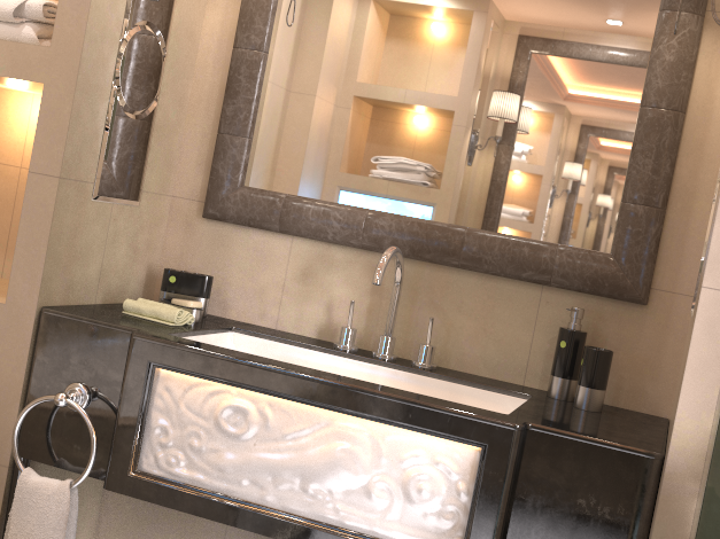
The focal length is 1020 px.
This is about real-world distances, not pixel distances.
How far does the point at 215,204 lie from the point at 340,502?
3.07ft

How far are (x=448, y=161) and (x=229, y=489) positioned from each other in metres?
0.93

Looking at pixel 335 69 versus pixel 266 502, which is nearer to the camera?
pixel 266 502

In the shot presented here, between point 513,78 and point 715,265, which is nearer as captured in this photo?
point 715,265

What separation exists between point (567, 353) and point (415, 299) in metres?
0.41

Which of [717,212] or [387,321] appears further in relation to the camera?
[387,321]

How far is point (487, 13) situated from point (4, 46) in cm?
110

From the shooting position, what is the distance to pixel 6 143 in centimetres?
269

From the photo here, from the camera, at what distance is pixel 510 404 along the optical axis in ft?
7.44

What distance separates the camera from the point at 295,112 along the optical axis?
2.55 m

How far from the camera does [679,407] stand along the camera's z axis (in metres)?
1.57

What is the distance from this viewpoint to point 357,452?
1966mm

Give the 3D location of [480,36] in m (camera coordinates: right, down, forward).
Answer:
(0.29, -0.56, 2.41)

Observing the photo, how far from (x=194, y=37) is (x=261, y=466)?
1.18 m

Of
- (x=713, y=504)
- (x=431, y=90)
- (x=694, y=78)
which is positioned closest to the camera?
(x=694, y=78)

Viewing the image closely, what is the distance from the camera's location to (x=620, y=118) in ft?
7.57

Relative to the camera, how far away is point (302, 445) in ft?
6.58

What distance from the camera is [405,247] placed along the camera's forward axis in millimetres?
2442

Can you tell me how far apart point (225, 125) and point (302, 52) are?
27 cm

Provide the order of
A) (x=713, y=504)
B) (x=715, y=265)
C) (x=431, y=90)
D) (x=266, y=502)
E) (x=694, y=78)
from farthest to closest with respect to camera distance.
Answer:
1. (x=713, y=504)
2. (x=431, y=90)
3. (x=694, y=78)
4. (x=266, y=502)
5. (x=715, y=265)

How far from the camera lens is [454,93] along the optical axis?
2428 millimetres

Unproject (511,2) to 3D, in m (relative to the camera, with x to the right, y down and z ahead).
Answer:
(0.36, -0.63, 2.39)

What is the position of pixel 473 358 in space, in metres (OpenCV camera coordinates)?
(0.27, 0.21, 2.43)
